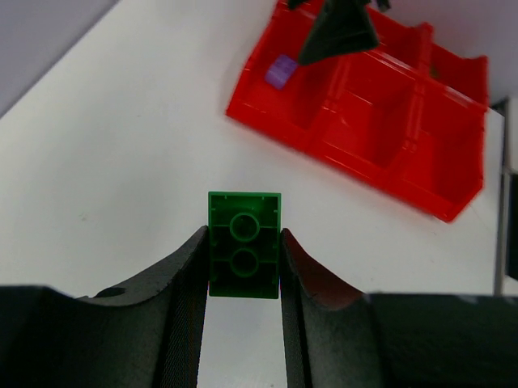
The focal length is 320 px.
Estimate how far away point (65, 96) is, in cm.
39.6
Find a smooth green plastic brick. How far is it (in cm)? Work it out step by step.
Position in the image: (244, 218)
Endpoints: (243, 297), (245, 193)
Size in the image = √((245 - 243)² + (297 - 193)²) = 104 px
True size ≈ 4.7 cm
Distance = focal length · true size / size in the image = 320 · 4.7 / 104 = 14.5 cm
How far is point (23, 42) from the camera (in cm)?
35.2
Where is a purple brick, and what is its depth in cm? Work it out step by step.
Position in the image: (285, 66)
Endpoints: (272, 65), (289, 77)
Size in the image = √((289 - 272)² + (77 - 65)²) = 21 px
True size ≈ 3.2 cm
Distance = focal length · true size / size in the image = 320 · 3.2 / 21 = 48.8 cm
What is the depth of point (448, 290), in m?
0.45
